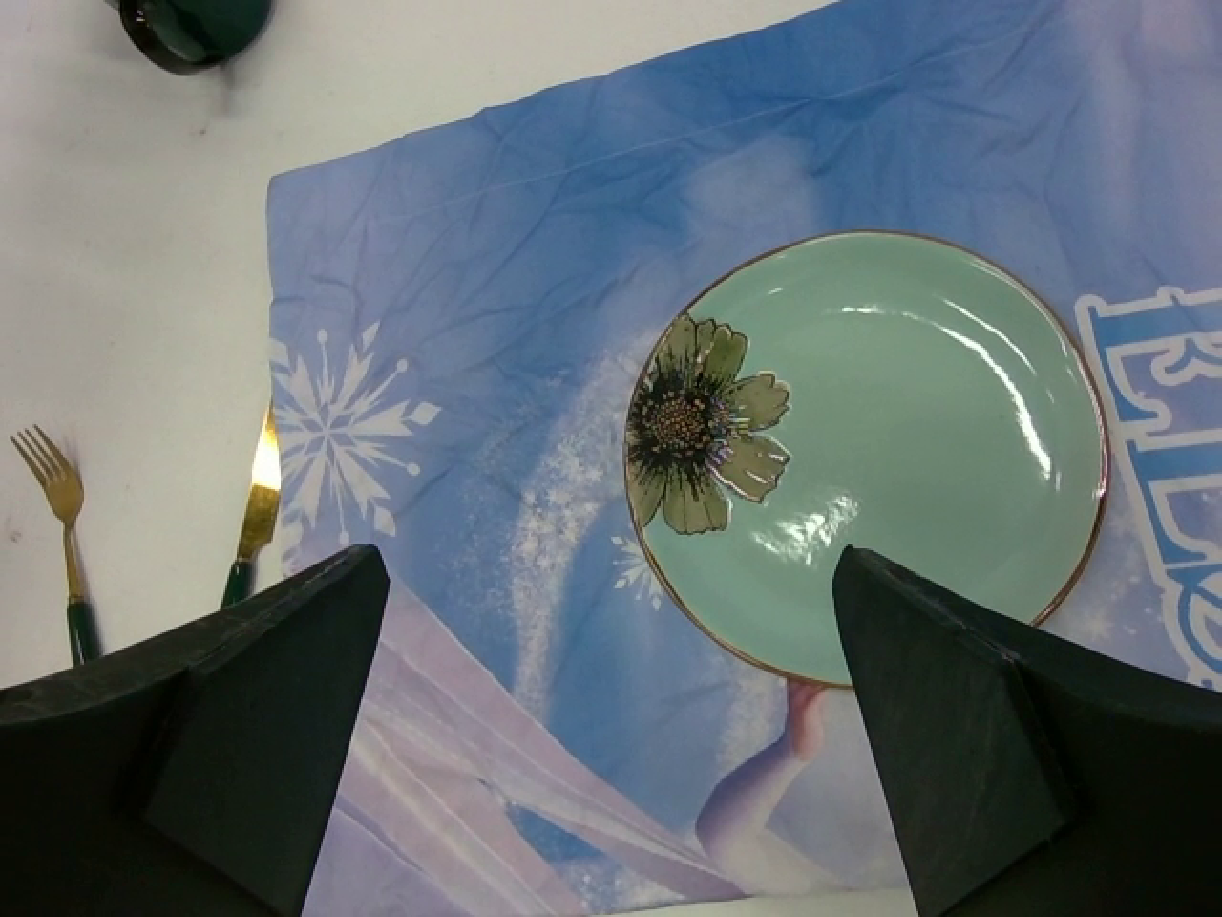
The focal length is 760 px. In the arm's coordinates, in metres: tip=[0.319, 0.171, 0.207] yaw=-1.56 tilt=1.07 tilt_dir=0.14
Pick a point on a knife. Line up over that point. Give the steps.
Knife: at (256, 505)
Where the gripper would land: (712, 586)
Offset right in the image ≈ -0.248 m
Offset up in the image ≈ 0.046 m
Image right, in the arm's axes = (cos(yaw), sin(yaw)) = (cos(-1.56), sin(-1.56)) = (0.011, -1.000)
Image up, in the arm's axes = (-sin(yaw), cos(yaw)) = (1.000, 0.011)
Move = offset right · image right + offset up · image up = -0.248 · (0.011, -1.000) + 0.046 · (1.000, 0.011) = (0.043, 0.249) m
Goal = tip + move = (0.319, 0.171) + (0.043, 0.249) = (0.362, 0.420) m
Length of the move = √(0.043² + 0.249²) = 0.253 m
Already lined up (within 0.02 m)? 0.253 ≥ 0.02, so no
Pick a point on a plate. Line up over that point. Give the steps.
Plate: at (898, 438)
Where the gripper would land: (712, 586)
Offset right in the image ≈ 0.083 m
Offset up in the image ≈ 0.063 m
Image right, in the arm's axes = (cos(yaw), sin(yaw)) = (cos(-1.56), sin(-1.56)) = (0.011, -1.000)
Image up, in the arm's axes = (-sin(yaw), cos(yaw)) = (1.000, 0.011)
Move = offset right · image right + offset up · image up = 0.083 · (0.011, -1.000) + 0.063 · (1.000, 0.011) = (0.064, -0.082) m
Goal = tip + move = (0.319, 0.171) + (0.064, -0.082) = (0.383, 0.089) m
Length of the move = √(0.064² + (-0.082)²) = 0.104 m
Already lined up (within 0.02 m)? 0.104 ≥ 0.02, so no
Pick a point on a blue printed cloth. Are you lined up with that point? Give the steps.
Blue printed cloth: at (497, 230)
Where the gripper would land: (712, 586)
Offset right in the image ≈ -0.110 m
Offset up in the image ≈ 0.188 m
Image right, in the arm's axes = (cos(yaw), sin(yaw)) = (cos(-1.56), sin(-1.56)) = (0.011, -1.000)
Image up, in the arm's axes = (-sin(yaw), cos(yaw)) = (1.000, 0.011)
Move = offset right · image right + offset up · image up = -0.110 · (0.011, -1.000) + 0.188 · (1.000, 0.011) = (0.187, 0.112) m
Goal = tip + move = (0.319, 0.171) + (0.187, 0.112) = (0.506, 0.283) m
Length of the move = √(0.187² + 0.112²) = 0.218 m
Lined up (within 0.02 m)? 0.218 ≥ 0.02, so no
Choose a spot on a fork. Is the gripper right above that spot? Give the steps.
Fork: at (60, 505)
Where the gripper would land: (712, 586)
Offset right in the image ≈ -0.386 m
Offset up in the image ≈ 0.050 m
Image right, in the arm's axes = (cos(yaw), sin(yaw)) = (cos(-1.56), sin(-1.56)) = (0.011, -1.000)
Image up, in the arm's axes = (-sin(yaw), cos(yaw)) = (1.000, 0.011)
Move = offset right · image right + offset up · image up = -0.386 · (0.011, -1.000) + 0.050 · (1.000, 0.011) = (0.046, 0.387) m
Goal = tip + move = (0.319, 0.171) + (0.046, 0.387) = (0.365, 0.558) m
Length of the move = √(0.046² + 0.387²) = 0.390 m
Lined up (within 0.02 m)? 0.390 ≥ 0.02, so no
